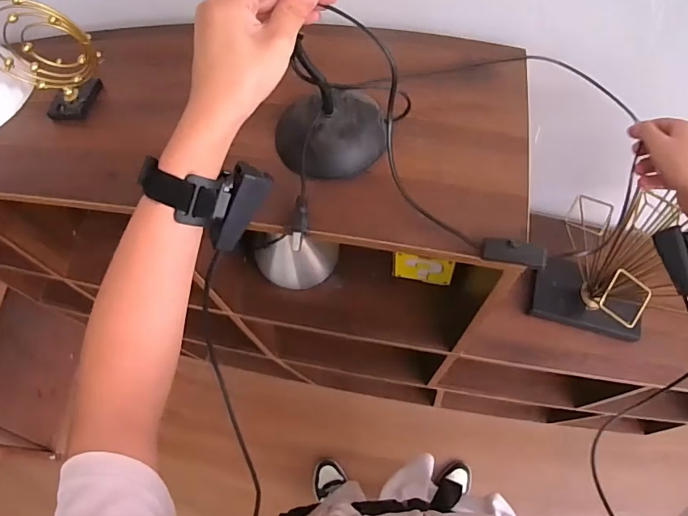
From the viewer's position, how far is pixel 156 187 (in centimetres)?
33.5

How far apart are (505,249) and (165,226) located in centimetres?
28.0

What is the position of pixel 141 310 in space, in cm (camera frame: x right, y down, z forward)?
(-13.9, 3.5, 32.1)

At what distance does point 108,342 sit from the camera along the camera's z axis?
1.017 feet

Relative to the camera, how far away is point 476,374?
1.247 metres

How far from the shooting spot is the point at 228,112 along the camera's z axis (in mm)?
325

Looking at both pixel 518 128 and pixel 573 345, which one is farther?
pixel 573 345

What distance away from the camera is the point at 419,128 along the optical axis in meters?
0.498

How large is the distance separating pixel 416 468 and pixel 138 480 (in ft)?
1.275

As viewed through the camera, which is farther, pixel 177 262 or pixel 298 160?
pixel 298 160

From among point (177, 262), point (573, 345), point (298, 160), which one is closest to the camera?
point (177, 262)

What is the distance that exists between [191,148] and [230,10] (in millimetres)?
102

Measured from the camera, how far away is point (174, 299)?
0.347 metres

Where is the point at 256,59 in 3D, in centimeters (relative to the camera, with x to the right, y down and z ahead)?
(-5.8, -13.5, 31.6)

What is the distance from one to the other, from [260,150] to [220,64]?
17.5 centimetres

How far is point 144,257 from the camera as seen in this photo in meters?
0.323

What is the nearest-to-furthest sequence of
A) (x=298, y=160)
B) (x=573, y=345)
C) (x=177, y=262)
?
(x=177, y=262), (x=298, y=160), (x=573, y=345)

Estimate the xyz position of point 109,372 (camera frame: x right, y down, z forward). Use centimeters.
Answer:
(-16.1, 7.7, 30.8)

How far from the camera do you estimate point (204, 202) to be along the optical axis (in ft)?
1.127

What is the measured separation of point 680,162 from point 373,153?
0.319 metres

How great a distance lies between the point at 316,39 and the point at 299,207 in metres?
0.270

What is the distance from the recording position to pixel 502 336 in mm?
783

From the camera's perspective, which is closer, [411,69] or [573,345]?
[411,69]
